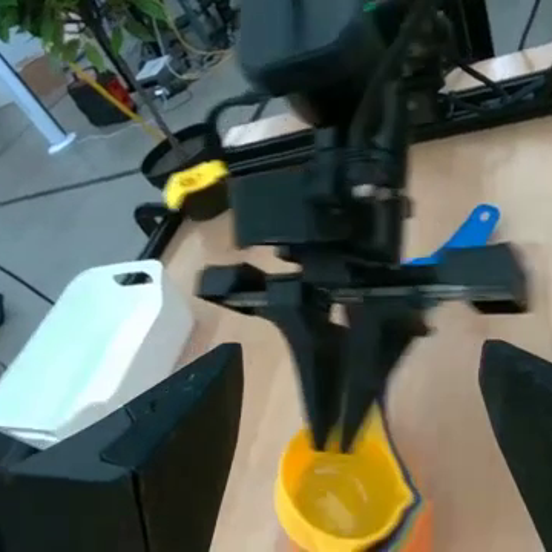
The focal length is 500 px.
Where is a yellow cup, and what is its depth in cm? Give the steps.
Pixel: (350, 505)
Opposite edges: (276, 480), (409, 478)
Apparent span = √((409 − 276)² + (480 − 478)²) = 133 px
True span ≈ 7.9 cm
Depth = focal length × true span ÷ apparent span = 500 × 7.9 ÷ 133 = 29.7 cm
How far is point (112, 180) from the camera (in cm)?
346.8
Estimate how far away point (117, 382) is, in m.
0.447
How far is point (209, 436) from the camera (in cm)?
8.2
